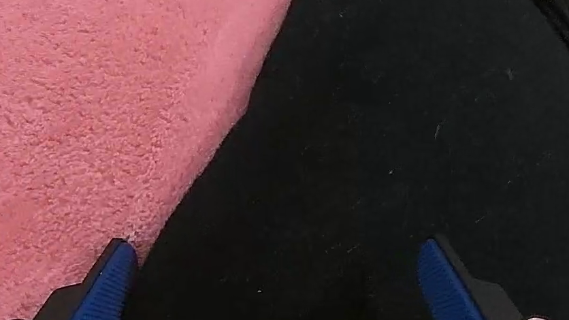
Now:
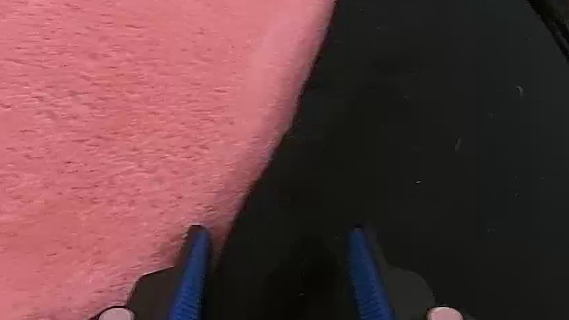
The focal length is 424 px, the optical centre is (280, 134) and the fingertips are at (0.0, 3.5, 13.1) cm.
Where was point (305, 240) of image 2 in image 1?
[253, 239]
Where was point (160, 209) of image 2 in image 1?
[112, 208]
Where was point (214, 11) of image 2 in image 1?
[167, 10]
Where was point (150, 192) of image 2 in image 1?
[102, 191]
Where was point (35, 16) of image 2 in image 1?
out of view
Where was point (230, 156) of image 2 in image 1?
[183, 151]
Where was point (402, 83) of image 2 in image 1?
[368, 69]
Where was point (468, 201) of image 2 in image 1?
[448, 189]
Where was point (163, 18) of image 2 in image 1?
[116, 20]
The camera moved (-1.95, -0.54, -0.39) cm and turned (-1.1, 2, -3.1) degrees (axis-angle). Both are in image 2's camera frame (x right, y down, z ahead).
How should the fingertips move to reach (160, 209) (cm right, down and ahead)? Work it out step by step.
In image 1: (112, 208)
Lens distortion: too large to triangulate
Estimated depth ≈ 12.0 cm
Right of the camera ≈ -3.6 cm
Down from the camera ≈ 2.2 cm
Offset = (right, down, depth) - fingertips = (-3.6, 2.2, 12.0) - (0.0, 3.5, 13.1) = (-3.6, -1.3, -1.1) cm
Would closing now pinch that exact spot? maybe
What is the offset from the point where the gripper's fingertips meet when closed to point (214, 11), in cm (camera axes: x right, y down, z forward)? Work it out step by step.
In image 1: (167, 10)
Lens distortion: small
Without the rotation = (167, 10) rotated by (1.1, -2, 3.1) degrees = (158, -7)
Shift in x = 158 - 214 = -56 px
Pixels from centre = 158 - 280 = -122 px
Depth = (focal length · move right - pixels from centre · move ahead) / shift = (424 · (-1.95) - (-122) · (-0.39)) / (-56) = (-826.8 - 47.58) / (-56) = -874.38 / (-56) = 15.6 cm
Right of the camera ≈ -2.6 cm
Down from the camera ≈ -4.7 cm
Offset = (right, down, depth) - fingertips = (-2.6, -4.7, 15.6) - (0.0, 3.5, 13.1) = (-2.6, -8.2, 2.5) cm
Would closing now pinch that exact spot? no
